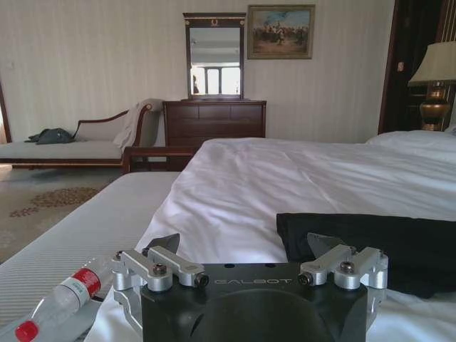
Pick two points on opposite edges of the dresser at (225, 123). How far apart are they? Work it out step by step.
Actual size ~ 113.4 cm
Opposite edges: (164, 123), (264, 123)
Size in pixels = 264 - 164 = 100 px
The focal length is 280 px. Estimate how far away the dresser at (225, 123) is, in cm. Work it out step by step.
Distance = focal length * actual size / size in pixels = 280 * 113.4 / 100 = 317.5 cm
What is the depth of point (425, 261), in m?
0.392
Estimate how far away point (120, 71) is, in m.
3.488
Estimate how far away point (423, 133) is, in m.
1.537
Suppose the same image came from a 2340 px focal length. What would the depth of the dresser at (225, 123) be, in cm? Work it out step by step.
Distance = focal length * actual size / size in pixels = 2340 * 113.4 / 100 = 2653.6 cm
